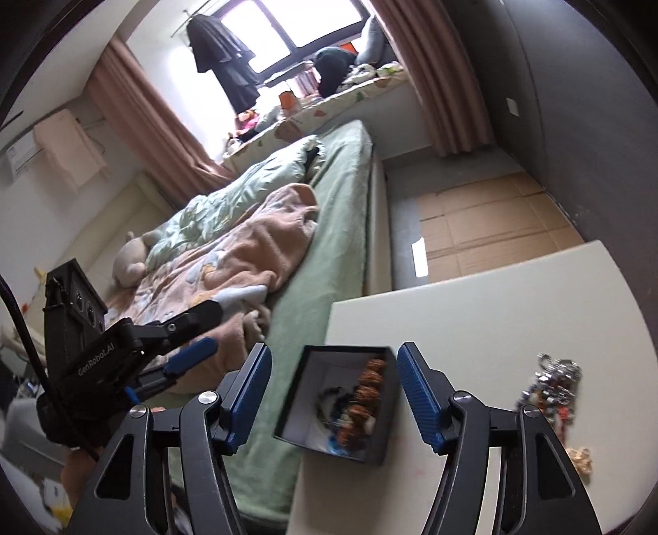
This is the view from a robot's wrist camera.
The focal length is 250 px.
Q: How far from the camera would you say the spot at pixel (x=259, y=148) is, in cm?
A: About 162.4 cm
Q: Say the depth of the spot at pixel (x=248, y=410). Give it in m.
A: About 0.083 m
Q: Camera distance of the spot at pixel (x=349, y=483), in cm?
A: About 20.3 cm
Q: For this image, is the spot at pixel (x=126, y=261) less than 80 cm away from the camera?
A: No
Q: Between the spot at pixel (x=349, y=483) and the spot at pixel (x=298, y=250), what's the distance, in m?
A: About 0.430 m
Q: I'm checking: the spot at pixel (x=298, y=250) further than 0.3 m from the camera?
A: Yes
